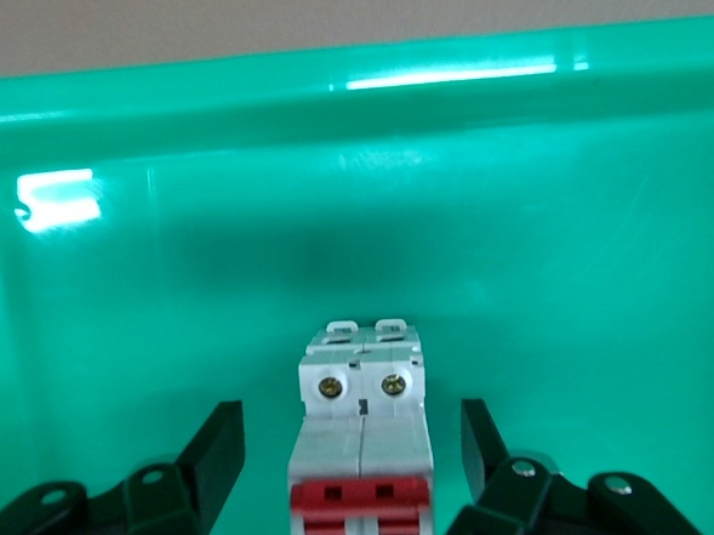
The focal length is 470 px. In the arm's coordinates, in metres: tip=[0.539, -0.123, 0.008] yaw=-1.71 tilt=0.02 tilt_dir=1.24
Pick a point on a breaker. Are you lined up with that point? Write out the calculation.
Breaker: at (359, 437)
Going straight down, the gripper lands at: (351, 416)
Offset right in the image ~ 0.006 m
Offset up in the image ~ 0.011 m (measured parallel to the ground, though from here the point appears below the landing spot)
Image right, in the arm's axes = (cos(yaw), sin(yaw)) = (cos(-1.71), sin(-1.71)) = (-0.139, -0.990)
Image up, in the arm's axes = (-sin(yaw), cos(yaw)) = (0.990, -0.139)
Move = offset right * image right + offset up * image up = 0.006 * (-0.139, -0.990) + 0.011 * (0.990, -0.139) = (0.010, -0.007) m
Goal = tip + move = (0.539, -0.123) + (0.010, -0.007) = (0.549, -0.130) m
Distance to move = sqrt(0.010**2 + (-0.007)**2) = 0.012 m
Lined up (within 0.02 m)? 0.012 < 0.02, so yes
